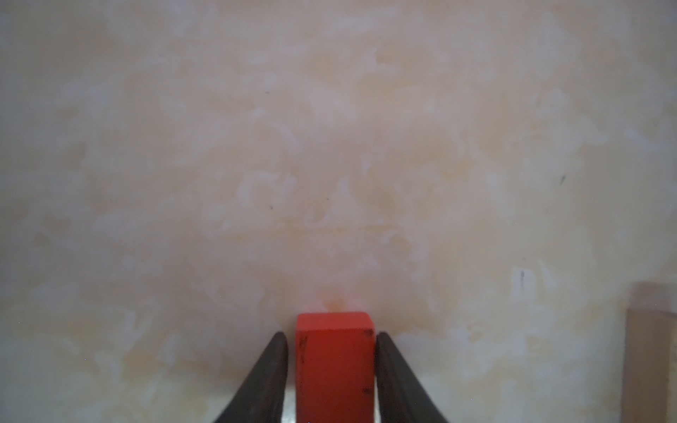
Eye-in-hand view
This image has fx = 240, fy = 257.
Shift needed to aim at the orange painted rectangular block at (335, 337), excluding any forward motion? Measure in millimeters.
It needs 1 mm to the right and 10 mm up.
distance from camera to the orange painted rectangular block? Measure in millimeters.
The depth is 87 mm.
